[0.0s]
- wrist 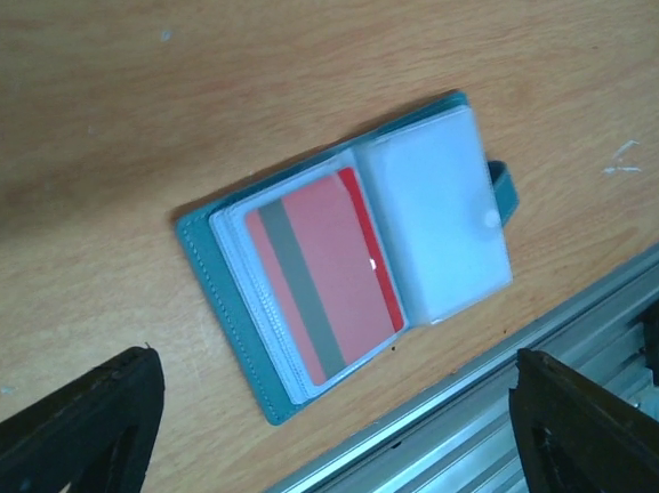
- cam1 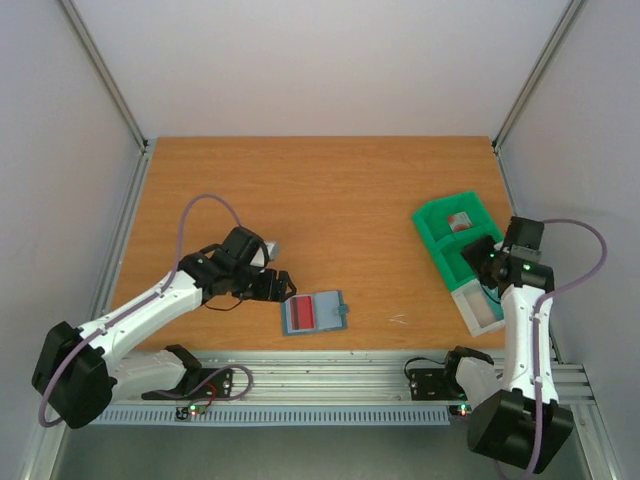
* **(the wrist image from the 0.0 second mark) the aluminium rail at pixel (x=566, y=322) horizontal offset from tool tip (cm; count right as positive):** 16
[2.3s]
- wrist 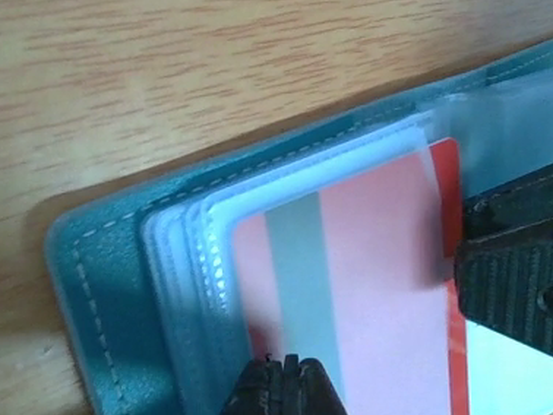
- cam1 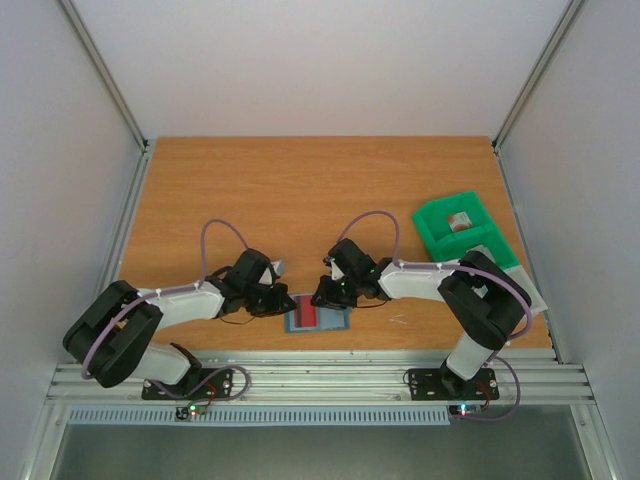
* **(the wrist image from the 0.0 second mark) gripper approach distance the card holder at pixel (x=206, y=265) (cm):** 8
